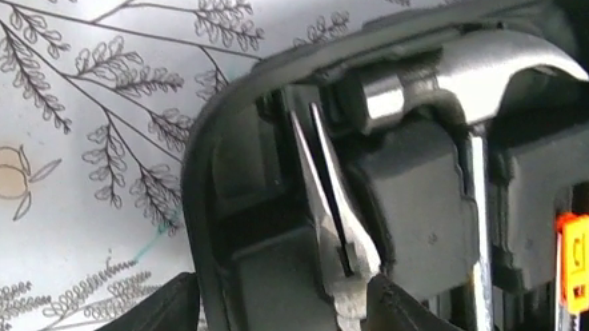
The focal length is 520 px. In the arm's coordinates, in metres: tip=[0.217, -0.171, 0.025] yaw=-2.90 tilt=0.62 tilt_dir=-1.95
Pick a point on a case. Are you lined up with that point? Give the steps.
Case: pixel (585, 148)
Where the gripper would land if lowered straight down: (280, 283)
Gap right in the picture ~ 0.096 m
Gap up in the picture ~ 0.034 m
Picture right, in the arm's axes = (cos(yaw), sin(yaw)) = (cos(-2.90), sin(-2.90)) = (-0.971, -0.239)
Picture up, in the arm's axes = (-sin(yaw), cos(yaw)) = (0.239, -0.971)
Move = gap right * picture right + gap up * picture up = 0.096 * (-0.971, -0.239) + 0.034 * (0.239, -0.971) = (-0.085, -0.056) m
Target = tip + move = (0.217, -0.171) + (-0.085, -0.056) = (0.132, -0.227) m
Length of the move = sqrt((-0.085)**2 + (-0.056)**2) = 0.102 m
Lined up (within 0.02 m)? 0.102 >= 0.02, so no
